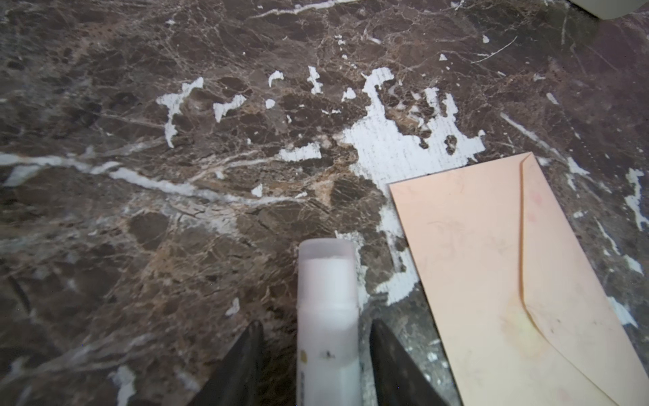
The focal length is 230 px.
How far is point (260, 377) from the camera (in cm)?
9.5
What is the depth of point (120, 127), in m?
0.12
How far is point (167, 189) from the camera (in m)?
0.11
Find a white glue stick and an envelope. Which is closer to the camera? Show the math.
White glue stick: at (328, 291), depth ≈ 8.4 cm
Envelope: at (535, 340), depth ≈ 11.7 cm
Comparison: 8.4 < 11.7
Closer to the camera: white glue stick
